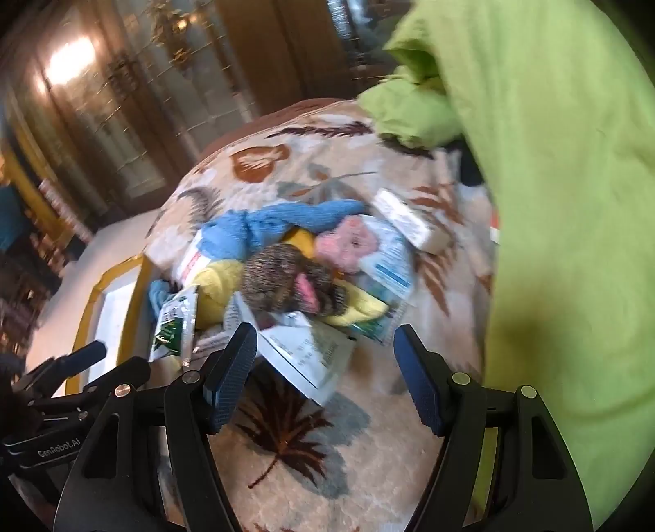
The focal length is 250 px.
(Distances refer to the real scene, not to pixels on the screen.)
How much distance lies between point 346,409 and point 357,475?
57mm

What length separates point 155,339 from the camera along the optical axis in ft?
0.598

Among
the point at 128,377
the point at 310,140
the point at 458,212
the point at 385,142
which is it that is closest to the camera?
the point at 128,377

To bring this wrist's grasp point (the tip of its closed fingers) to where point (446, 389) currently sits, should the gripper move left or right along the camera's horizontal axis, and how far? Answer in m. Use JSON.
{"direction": "right", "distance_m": 0.038}

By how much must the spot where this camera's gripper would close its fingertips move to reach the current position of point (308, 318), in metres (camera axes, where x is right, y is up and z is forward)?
(-0.013, -0.001, 0.054)

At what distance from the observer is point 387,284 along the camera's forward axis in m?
0.207

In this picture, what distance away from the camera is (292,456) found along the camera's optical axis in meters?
0.160

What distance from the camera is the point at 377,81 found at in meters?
0.755

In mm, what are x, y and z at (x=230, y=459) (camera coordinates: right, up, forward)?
(-83, -170, 164)

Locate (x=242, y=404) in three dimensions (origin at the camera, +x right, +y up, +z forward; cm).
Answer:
(-7.4, -12.3, 19.5)

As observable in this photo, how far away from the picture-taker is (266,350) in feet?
0.534

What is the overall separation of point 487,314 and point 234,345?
204 mm

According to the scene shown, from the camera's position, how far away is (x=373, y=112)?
401 mm

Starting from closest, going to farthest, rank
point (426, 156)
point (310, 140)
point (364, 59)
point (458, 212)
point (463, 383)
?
point (463, 383), point (458, 212), point (426, 156), point (310, 140), point (364, 59)

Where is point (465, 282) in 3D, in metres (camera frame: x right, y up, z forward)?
(0.134, -0.014, 0.215)

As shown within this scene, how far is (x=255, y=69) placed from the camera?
2.436 feet

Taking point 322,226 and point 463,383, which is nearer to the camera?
point 463,383

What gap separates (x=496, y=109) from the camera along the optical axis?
13.3cm

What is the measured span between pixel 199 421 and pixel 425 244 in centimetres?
20.1

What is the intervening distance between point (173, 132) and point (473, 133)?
4.517 feet

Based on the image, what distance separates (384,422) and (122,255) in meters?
1.768

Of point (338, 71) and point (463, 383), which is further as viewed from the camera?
point (338, 71)

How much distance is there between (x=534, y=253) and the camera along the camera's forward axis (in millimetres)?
131

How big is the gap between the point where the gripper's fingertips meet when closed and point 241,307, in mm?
90

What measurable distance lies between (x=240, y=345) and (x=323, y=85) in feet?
3.308

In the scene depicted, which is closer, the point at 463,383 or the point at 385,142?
the point at 463,383

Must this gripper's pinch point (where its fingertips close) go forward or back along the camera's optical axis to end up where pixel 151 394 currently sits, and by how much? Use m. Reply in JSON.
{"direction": "back", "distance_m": 0.064}
